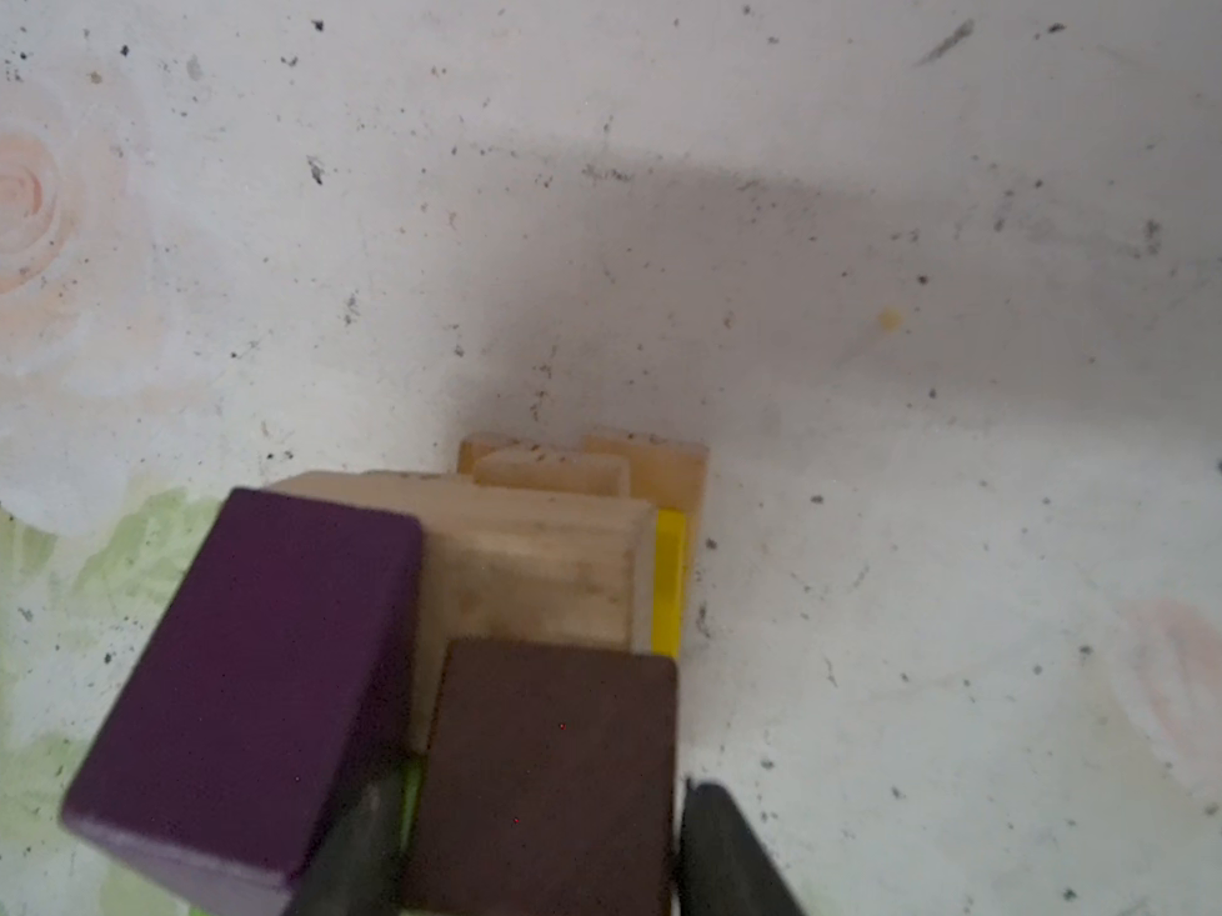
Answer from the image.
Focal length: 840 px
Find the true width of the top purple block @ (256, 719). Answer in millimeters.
roughly 32mm

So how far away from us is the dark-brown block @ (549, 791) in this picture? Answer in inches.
Its depth is about 3.5in.

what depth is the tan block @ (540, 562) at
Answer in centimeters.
Around 10.7cm.

